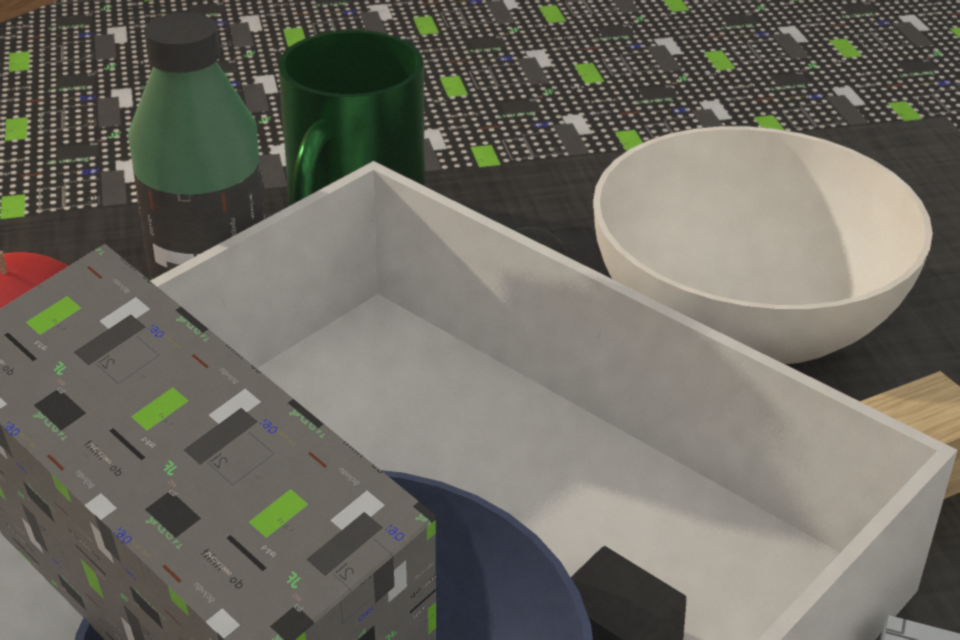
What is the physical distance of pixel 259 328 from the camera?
666mm

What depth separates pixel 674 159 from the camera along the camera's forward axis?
0.74 m

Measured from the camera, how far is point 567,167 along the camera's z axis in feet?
2.72

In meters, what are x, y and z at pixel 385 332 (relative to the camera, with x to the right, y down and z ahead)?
(-0.045, 0.006, 0.700)

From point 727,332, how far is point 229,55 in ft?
8.16

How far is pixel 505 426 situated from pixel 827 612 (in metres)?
0.20

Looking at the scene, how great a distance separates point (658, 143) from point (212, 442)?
1.243 feet

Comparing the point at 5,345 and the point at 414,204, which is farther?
the point at 414,204

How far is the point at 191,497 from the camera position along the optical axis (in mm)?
401

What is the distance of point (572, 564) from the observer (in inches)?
22.87

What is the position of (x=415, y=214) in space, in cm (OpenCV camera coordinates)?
(-3.0, -4.9, 67.5)

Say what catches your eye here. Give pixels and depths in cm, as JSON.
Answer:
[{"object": "mug", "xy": [351, 119], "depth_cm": 70.2}]

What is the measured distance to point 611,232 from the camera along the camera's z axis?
2.330 feet

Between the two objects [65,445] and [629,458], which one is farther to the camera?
[629,458]

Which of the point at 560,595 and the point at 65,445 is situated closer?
the point at 65,445

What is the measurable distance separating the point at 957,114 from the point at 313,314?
2.39 m

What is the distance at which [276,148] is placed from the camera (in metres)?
2.69

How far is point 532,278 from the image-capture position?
640 mm
